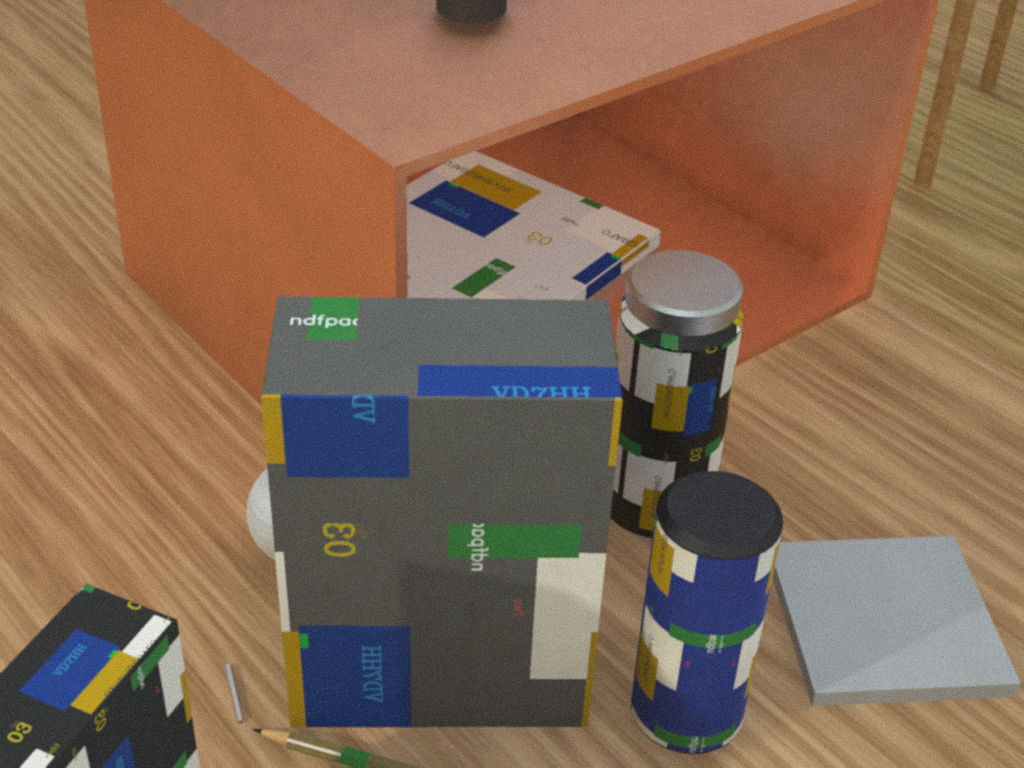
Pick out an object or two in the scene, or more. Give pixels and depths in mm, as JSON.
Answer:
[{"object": "box", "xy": [440, 506], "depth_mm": 603}]

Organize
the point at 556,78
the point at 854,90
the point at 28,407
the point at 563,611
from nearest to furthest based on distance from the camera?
1. the point at 563,611
2. the point at 556,78
3. the point at 28,407
4. the point at 854,90

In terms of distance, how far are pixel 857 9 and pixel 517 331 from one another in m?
0.33

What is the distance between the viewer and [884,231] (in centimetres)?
94.6

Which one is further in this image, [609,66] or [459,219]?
[459,219]

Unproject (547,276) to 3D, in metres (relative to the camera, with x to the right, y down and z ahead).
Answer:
(0.023, -0.069, 0.951)

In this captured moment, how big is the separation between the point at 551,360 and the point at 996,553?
1.100ft

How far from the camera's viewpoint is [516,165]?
3.558 ft

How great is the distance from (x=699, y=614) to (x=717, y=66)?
1.625 ft

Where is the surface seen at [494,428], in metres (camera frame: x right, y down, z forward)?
(-0.007, 0.017, 0.578)

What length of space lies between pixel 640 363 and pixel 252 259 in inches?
8.84

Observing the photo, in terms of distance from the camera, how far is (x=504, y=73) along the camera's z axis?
720mm

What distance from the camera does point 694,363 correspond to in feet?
2.34

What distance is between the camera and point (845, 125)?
933 millimetres

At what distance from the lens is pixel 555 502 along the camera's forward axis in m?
0.60

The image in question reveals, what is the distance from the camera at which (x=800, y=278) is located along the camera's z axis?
0.98 m

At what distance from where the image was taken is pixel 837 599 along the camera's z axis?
751 mm

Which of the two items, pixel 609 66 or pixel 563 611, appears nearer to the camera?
pixel 563 611
